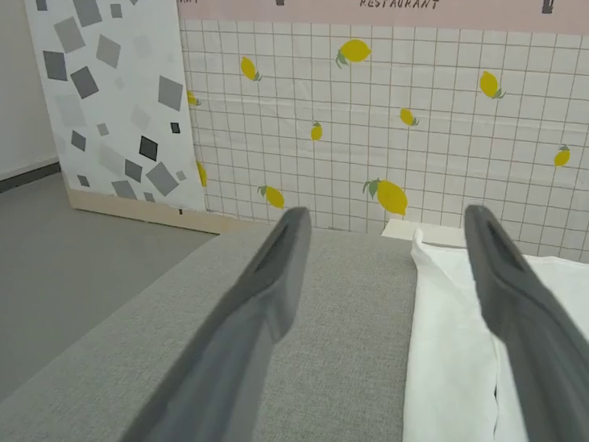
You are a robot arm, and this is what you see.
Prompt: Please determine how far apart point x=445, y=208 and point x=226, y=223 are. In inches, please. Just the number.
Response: 26.9

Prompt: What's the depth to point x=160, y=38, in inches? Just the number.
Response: 44.1

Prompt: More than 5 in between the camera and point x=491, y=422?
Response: yes

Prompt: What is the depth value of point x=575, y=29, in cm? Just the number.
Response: 69.8

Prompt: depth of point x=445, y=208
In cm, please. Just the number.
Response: 98.1

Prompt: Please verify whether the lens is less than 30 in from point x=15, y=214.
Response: no

